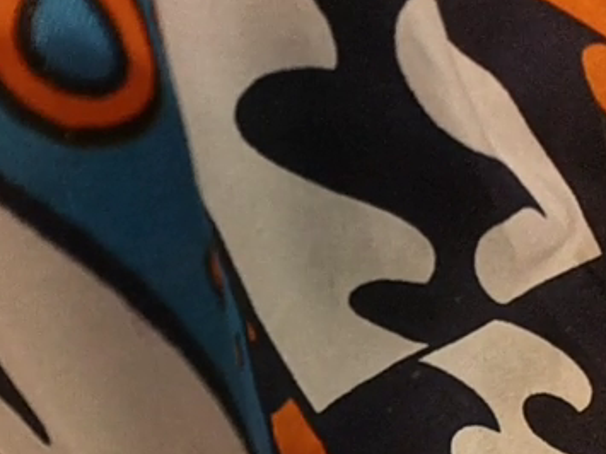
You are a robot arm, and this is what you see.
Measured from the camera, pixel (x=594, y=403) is 4 inches away.
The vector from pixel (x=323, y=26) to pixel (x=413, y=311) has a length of 2 inches.
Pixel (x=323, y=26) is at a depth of 3 inches.
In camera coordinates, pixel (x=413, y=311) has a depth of 4 inches.
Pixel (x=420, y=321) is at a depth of 4 inches.
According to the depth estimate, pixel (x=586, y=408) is 4 inches from the camera.
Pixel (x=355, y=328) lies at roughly 4 inches from the camera.
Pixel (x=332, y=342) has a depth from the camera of 4 inches.
